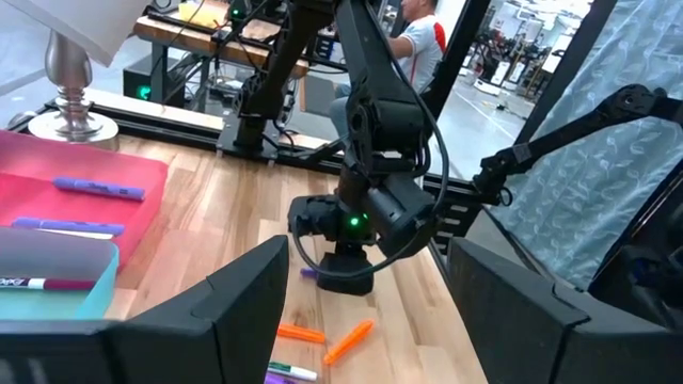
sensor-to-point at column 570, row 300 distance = 0.07 m
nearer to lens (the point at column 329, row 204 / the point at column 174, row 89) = the point at column 329, row 204
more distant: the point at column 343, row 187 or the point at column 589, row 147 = the point at column 589, row 147
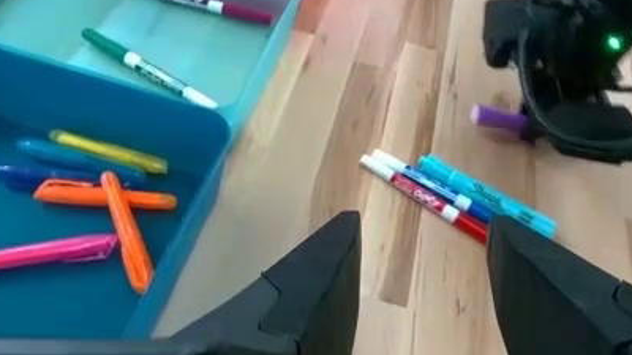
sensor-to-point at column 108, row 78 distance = 0.35 m
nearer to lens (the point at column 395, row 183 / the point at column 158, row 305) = the point at column 158, row 305
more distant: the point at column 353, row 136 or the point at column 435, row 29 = the point at column 435, row 29
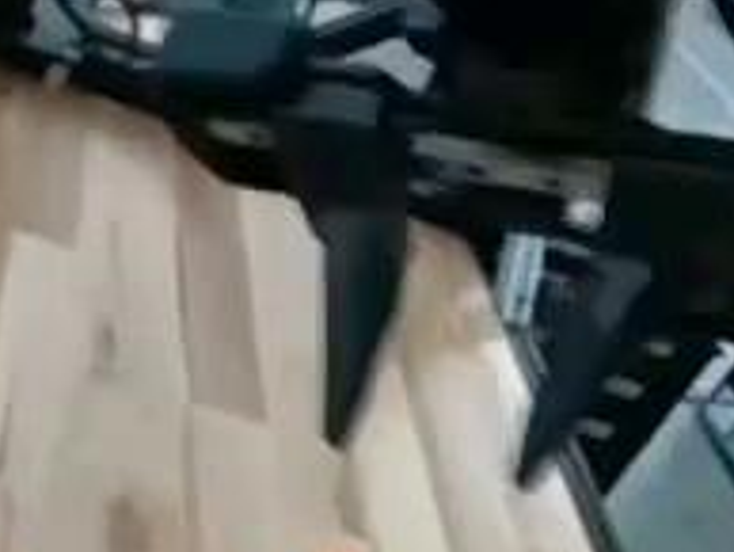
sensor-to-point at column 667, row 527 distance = 2.49 m
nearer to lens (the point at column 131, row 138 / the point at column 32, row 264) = the point at column 32, row 264
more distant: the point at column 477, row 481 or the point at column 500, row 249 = the point at column 500, row 249
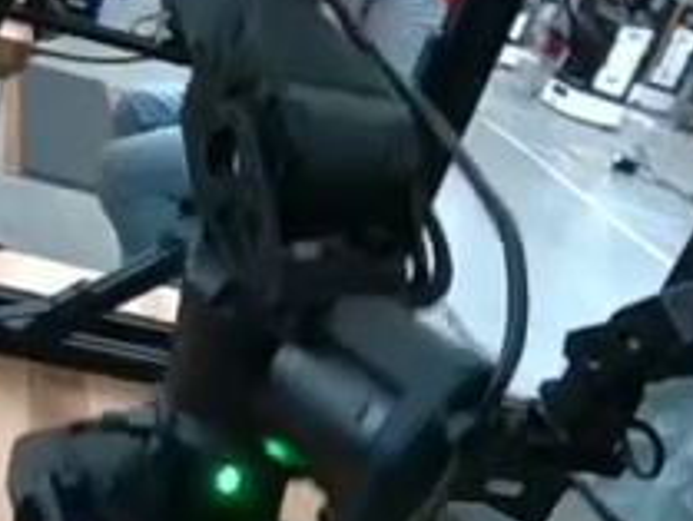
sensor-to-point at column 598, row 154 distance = 5.49 m
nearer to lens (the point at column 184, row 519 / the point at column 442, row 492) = the point at column 442, row 492
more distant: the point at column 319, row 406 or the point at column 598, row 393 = the point at column 598, row 393
